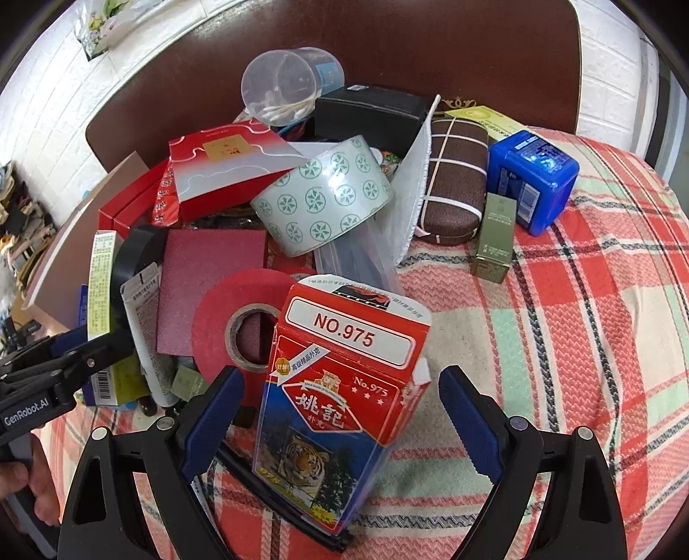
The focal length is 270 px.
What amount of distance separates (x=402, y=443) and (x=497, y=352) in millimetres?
70

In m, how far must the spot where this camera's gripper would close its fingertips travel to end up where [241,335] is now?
0.061

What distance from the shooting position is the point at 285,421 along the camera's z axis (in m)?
0.102

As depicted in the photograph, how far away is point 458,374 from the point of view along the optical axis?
0.096 meters

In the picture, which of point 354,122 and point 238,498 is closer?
point 238,498

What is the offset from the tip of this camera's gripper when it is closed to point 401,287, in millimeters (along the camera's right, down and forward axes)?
(31, -40, 17)

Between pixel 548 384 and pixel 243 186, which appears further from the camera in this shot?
pixel 243 186

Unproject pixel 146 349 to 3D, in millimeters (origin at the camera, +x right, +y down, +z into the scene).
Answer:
(-116, 32, 122)

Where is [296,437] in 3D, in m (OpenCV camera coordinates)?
(-0.020, 0.061, 0.100)

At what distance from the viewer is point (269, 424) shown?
0.350 feet

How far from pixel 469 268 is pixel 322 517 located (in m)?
0.164

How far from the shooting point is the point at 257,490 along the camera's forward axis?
10.7cm

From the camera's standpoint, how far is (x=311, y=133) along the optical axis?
233 mm

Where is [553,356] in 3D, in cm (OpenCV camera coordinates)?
(12.1, 3.5, 11.4)

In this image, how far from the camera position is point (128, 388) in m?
0.135

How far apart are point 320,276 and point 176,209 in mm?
136

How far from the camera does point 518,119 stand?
236 millimetres

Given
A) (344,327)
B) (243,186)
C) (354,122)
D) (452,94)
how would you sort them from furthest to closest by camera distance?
(452,94) > (354,122) > (243,186) > (344,327)

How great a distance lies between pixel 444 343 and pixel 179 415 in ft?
0.425

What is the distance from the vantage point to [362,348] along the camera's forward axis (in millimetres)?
89

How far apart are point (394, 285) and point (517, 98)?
0.323 metres

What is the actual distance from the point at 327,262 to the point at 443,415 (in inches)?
3.99

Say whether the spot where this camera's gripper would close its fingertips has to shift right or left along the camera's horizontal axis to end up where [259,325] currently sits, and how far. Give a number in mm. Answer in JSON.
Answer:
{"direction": "left", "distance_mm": 47}

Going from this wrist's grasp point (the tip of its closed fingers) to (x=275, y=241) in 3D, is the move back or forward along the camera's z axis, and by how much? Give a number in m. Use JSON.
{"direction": "forward", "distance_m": 0.036}

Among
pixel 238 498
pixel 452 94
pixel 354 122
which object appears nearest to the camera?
pixel 238 498

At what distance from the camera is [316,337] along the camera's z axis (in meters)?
0.097

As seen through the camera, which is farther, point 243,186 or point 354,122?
point 354,122
